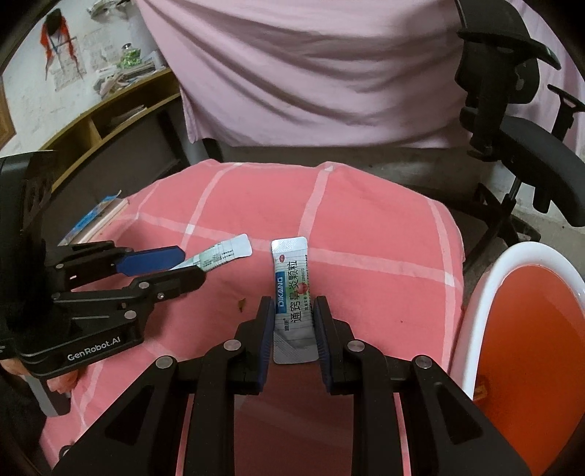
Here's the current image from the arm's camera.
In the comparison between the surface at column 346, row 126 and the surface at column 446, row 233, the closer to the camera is the surface at column 446, row 233.
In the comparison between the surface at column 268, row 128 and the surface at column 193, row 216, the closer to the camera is the surface at column 193, row 216.
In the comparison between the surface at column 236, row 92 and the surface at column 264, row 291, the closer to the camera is the surface at column 264, row 291.
